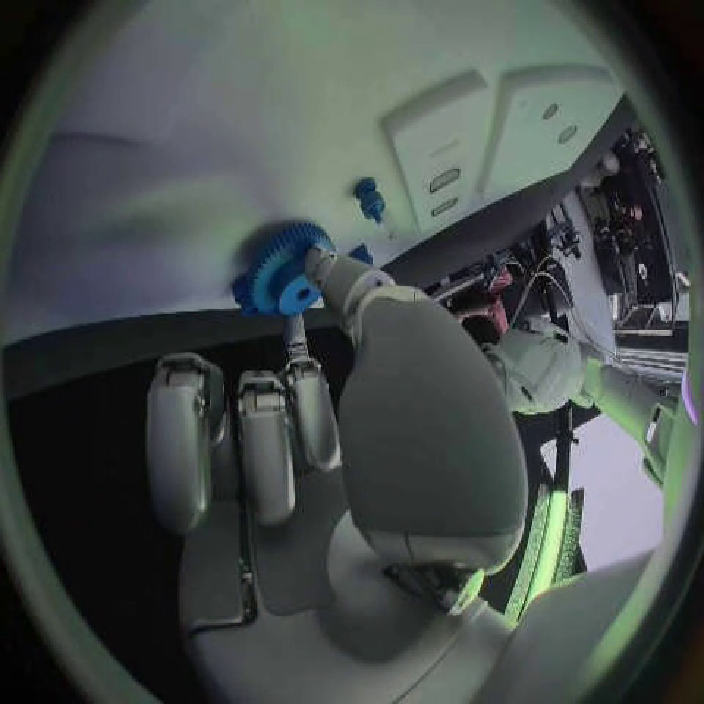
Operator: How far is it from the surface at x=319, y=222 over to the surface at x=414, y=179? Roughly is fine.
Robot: Best guess: 63 mm.
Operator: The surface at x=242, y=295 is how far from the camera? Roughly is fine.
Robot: I'd estimate 128 mm.
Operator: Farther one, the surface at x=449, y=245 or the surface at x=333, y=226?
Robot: That's the surface at x=449, y=245.
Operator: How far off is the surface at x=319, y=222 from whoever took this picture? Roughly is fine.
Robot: 116 mm.
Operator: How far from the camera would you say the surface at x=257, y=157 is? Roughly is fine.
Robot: Approximately 58 mm.
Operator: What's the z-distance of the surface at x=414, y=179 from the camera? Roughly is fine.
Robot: I'd say 96 mm.
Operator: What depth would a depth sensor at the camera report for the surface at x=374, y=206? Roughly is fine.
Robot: Around 99 mm.
